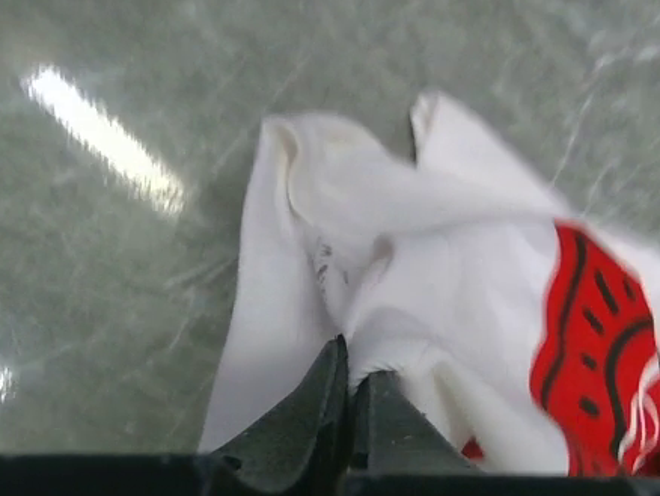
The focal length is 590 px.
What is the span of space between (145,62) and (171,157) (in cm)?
4.5

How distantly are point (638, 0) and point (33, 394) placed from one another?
1.445 ft

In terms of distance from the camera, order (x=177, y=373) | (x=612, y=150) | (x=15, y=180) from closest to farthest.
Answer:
(x=15, y=180), (x=177, y=373), (x=612, y=150)

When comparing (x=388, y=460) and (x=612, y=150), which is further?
(x=612, y=150)

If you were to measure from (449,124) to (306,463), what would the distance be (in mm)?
293

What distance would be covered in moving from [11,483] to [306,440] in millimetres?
55

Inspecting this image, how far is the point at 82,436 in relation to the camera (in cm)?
28.4

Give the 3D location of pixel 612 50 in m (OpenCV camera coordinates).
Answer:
(0.192, -0.135, 0.393)

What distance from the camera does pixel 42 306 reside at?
27.8 centimetres

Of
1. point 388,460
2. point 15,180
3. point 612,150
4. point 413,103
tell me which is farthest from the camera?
point 612,150

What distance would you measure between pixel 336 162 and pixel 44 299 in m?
0.152

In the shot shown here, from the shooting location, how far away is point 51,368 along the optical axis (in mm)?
280

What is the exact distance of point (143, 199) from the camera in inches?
11.51

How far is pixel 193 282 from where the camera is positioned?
0.988 feet

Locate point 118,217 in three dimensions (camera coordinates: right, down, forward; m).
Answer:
(-0.099, -0.014, 0.289)

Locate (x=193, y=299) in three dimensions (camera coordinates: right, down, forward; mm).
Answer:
(-68, 26, 301)

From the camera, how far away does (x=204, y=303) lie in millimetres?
303

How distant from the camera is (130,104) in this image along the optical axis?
0.290 meters

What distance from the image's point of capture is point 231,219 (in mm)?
306

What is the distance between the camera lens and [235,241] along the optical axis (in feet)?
1.009

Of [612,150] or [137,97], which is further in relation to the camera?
[612,150]

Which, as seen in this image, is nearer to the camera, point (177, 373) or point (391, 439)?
point (391, 439)

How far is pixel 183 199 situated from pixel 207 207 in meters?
0.012
